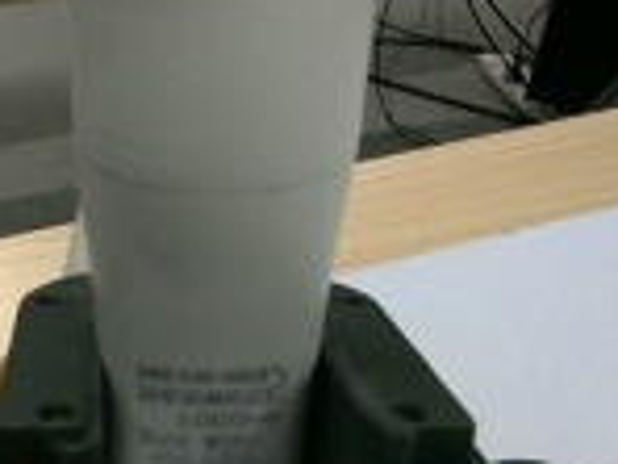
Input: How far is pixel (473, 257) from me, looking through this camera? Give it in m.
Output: Around 0.363 m.
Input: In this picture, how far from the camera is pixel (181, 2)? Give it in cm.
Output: Around 6.6 cm.
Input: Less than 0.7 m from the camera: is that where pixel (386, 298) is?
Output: Yes.
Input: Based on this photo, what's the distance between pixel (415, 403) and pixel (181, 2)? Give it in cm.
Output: Around 3.8 cm.
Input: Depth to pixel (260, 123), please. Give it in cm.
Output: Around 7.1 cm.
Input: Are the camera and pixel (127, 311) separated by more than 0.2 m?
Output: No.
